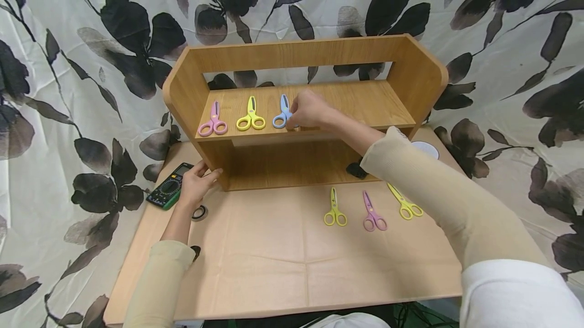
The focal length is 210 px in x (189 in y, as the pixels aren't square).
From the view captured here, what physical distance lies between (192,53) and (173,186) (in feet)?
1.384

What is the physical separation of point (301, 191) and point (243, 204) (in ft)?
0.586

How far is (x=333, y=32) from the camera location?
1.626ft

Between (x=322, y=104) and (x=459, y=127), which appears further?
(x=459, y=127)

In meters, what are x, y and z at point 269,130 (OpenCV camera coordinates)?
(-0.050, -0.080, 0.460)

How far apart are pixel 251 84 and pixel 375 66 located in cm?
35.4

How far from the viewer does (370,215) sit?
595 mm

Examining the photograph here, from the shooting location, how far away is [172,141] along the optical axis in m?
0.809

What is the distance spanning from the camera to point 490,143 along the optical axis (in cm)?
60.1

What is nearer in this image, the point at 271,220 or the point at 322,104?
the point at 322,104

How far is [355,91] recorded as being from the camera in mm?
545

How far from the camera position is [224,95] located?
1.813 ft

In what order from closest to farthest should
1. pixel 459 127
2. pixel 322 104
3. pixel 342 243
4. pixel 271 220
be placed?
pixel 322 104, pixel 342 243, pixel 271 220, pixel 459 127

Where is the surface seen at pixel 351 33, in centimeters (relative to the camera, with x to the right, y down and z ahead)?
(13.7, -33.9, 49.8)

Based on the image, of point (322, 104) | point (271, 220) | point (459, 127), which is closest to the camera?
point (322, 104)

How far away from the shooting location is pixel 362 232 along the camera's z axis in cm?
56.3

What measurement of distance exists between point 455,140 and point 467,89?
18.1 cm

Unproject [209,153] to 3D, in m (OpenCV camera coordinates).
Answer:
(-0.213, -0.030, 0.543)

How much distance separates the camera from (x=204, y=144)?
0.517 m

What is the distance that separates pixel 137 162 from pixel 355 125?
661 millimetres

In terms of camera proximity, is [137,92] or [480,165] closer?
[137,92]

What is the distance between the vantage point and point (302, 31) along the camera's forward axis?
1.651 ft

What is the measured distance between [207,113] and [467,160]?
79.5 cm
